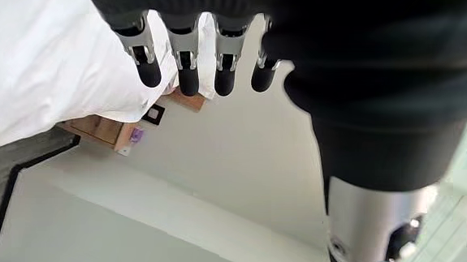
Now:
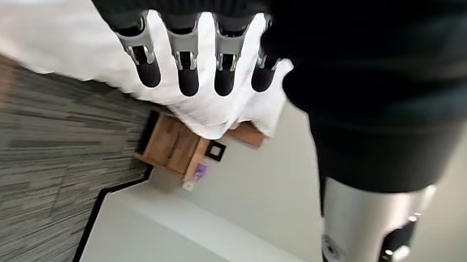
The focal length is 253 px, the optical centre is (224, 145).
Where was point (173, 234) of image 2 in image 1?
[103, 210]
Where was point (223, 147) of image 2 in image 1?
[162, 109]
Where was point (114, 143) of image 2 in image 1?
hidden
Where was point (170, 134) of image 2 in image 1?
hidden
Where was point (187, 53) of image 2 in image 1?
on the gripper
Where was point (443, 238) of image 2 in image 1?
hidden
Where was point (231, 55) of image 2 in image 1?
on the gripper
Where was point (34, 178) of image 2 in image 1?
out of view
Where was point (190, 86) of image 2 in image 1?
on the gripper
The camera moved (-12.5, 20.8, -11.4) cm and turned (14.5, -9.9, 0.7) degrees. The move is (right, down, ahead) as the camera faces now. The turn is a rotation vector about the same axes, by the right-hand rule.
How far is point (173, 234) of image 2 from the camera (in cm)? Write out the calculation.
In image 1: (103, 210)
Lens distortion: small
Without the rotation = (103, 210) rotated by (-14.5, 9.9, -0.7) degrees = (145, 279)
Disparity in y = 279 - 234 = 45 px
Pixels from centre = 279 - 145 = 134 px
Depth = (focal length · move down - pixels from centre · move ahead) / disparity = (253 · 20.8 - 134 · (-11.4)) / 45 = (5262.4 - (-1527.6)) / 45 = 6790 / 45 = 150.9 cm
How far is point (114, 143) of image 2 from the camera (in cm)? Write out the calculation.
In image 1: hidden, so can't triangulate
Estimated depth ≈ 149.5 cm
